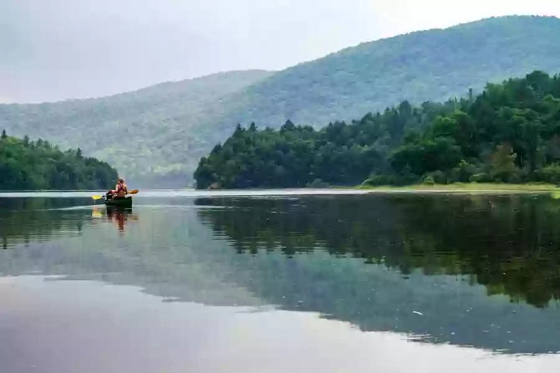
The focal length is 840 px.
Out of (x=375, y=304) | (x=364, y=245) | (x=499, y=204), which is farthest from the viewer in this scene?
(x=499, y=204)

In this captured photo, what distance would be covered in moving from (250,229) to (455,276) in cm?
1893

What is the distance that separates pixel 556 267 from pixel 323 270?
238 inches

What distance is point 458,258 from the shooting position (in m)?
24.7

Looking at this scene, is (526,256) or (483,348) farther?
(526,256)

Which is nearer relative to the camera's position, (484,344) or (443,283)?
(484,344)

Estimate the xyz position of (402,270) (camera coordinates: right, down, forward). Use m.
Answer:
(3.20, 2.20, 22.02)

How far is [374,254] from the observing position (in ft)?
86.2

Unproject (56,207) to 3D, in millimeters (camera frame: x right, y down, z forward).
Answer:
(-19521, 1824, 73688)

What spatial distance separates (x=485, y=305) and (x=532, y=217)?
91.9 ft

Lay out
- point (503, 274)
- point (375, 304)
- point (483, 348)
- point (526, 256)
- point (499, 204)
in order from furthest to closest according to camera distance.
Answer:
point (499, 204), point (526, 256), point (503, 274), point (375, 304), point (483, 348)

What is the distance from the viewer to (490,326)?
14.3 m

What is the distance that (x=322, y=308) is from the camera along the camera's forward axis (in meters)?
16.4

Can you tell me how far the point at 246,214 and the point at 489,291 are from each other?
37.3 m

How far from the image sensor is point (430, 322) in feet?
48.5

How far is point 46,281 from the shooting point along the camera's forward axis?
20953 mm

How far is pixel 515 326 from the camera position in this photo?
14.3 meters

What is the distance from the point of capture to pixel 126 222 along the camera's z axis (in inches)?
1863

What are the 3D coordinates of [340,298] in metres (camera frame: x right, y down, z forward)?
(1.25, 2.34, 17.53)

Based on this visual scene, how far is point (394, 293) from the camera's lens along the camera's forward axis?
18109 millimetres

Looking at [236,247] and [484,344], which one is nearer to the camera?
[484,344]

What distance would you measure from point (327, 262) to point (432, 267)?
10.6ft

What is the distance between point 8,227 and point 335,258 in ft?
75.8
